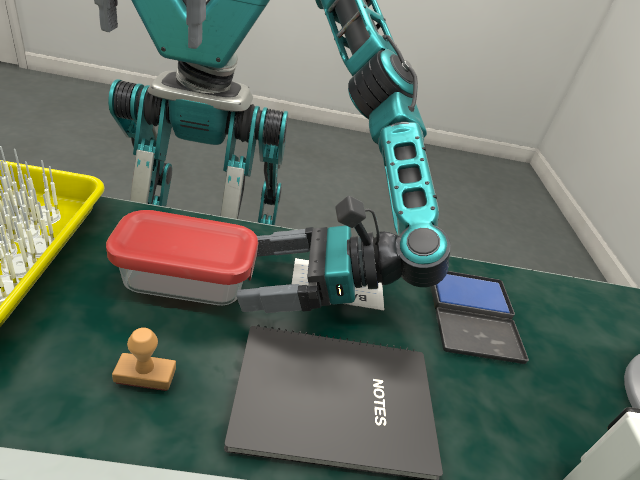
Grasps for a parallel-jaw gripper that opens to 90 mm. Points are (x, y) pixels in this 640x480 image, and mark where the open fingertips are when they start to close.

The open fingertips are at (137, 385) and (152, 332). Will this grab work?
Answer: Yes

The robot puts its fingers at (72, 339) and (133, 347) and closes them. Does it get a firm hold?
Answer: No

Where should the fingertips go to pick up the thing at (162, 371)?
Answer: [[110, 346], [176, 367]]

